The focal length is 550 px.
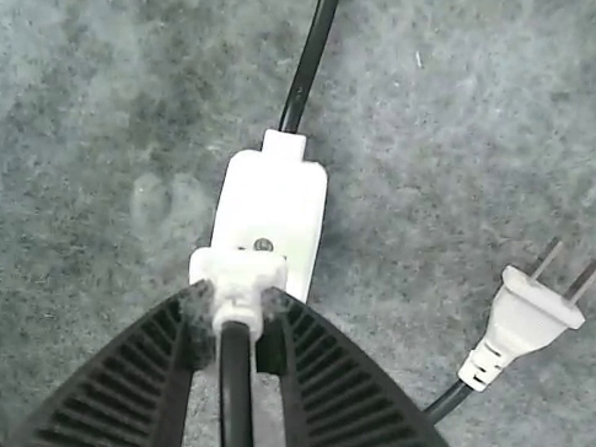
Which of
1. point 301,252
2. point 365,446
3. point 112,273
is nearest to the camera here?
point 365,446

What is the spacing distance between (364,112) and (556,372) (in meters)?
0.100

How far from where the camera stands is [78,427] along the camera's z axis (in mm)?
84

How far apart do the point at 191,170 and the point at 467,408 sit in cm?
11.5

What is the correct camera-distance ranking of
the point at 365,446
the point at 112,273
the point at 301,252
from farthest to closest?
the point at 112,273 → the point at 301,252 → the point at 365,446

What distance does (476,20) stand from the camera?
155mm

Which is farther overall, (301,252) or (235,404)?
(301,252)

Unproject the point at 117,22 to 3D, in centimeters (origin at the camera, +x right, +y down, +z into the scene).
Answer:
(-5.2, -5.8, 15.9)

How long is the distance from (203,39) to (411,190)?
0.075 m

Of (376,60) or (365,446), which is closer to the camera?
(365,446)

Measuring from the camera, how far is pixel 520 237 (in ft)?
0.549

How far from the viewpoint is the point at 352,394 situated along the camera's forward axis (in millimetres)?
96

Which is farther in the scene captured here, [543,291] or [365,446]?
[543,291]

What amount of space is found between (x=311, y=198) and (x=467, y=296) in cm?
6.0

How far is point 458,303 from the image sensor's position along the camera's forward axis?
0.565ft

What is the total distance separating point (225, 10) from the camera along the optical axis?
157 millimetres

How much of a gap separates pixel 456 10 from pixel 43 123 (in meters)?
0.125

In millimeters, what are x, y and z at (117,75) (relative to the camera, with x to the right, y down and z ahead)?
(-53, -44, 162)

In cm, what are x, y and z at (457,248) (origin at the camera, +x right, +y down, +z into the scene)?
(4.8, 0.8, 16.9)

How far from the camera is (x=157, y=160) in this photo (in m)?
0.167

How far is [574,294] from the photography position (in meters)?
0.167

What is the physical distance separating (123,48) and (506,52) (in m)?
0.109

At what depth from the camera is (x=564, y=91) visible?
0.519 ft
